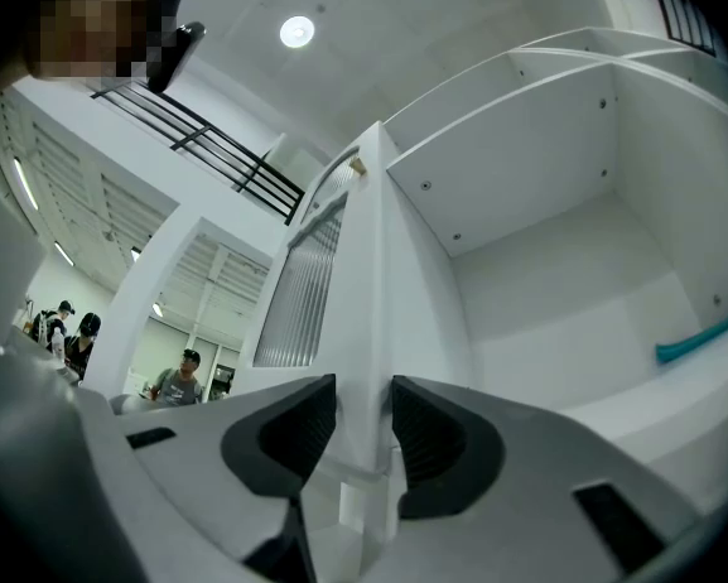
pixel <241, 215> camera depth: 1.52 m
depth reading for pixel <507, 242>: 0.32 m
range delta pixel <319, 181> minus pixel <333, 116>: -2.09 m
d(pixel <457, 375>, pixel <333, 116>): 3.99 m
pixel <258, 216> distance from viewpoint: 1.65 m
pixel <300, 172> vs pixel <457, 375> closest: pixel <457, 375>
